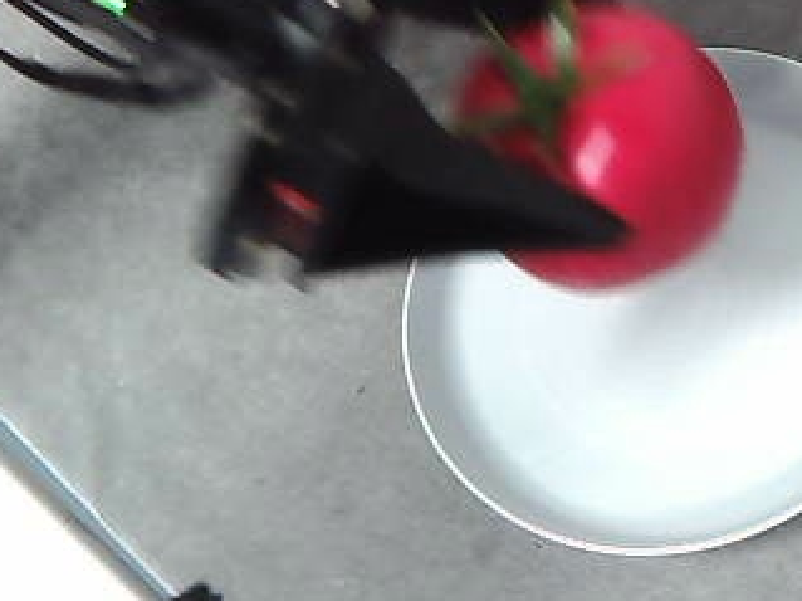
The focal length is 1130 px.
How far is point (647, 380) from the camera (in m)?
0.38
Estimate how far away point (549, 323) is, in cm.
40.2
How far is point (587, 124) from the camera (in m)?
0.29
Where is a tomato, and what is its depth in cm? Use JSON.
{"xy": [604, 99], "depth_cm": 28.6}
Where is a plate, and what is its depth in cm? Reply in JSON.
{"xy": [672, 413], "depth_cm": 37.4}
